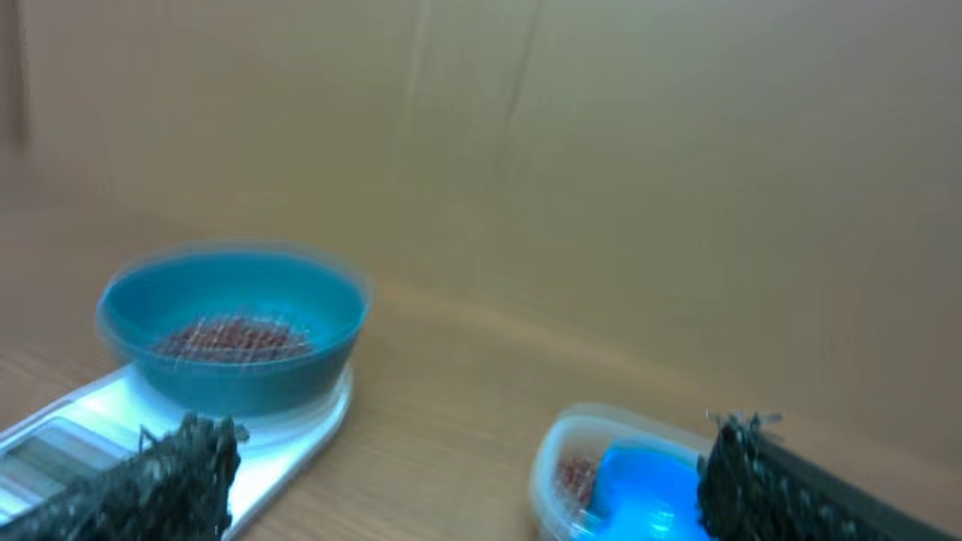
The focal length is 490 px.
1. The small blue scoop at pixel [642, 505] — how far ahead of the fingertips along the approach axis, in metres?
0.162
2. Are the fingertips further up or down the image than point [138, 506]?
up
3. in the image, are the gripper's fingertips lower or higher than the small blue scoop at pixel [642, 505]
higher
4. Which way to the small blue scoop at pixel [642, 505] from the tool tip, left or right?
right
